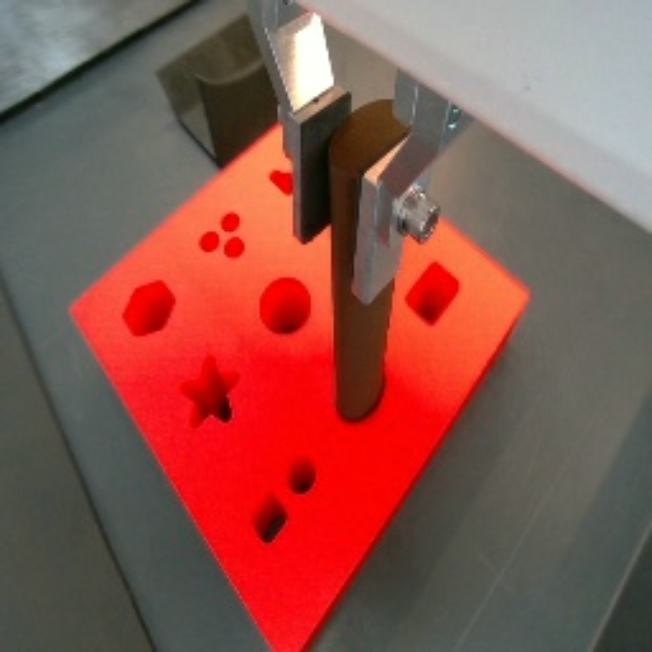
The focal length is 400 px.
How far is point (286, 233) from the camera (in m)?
0.298
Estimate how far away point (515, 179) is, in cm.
38.0
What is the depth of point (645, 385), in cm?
29.0
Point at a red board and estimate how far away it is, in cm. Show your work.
Location: (215, 334)
Endpoints: (112, 270), (417, 473)
Size in pixels = sqrt((417 - 112)^2 + (473 - 270)^2) = 366 px
Real size ≈ 23.7 cm
Distance from the camera = focal length * real size / size in pixels = 400 * 23.7 / 366 = 25.9 cm
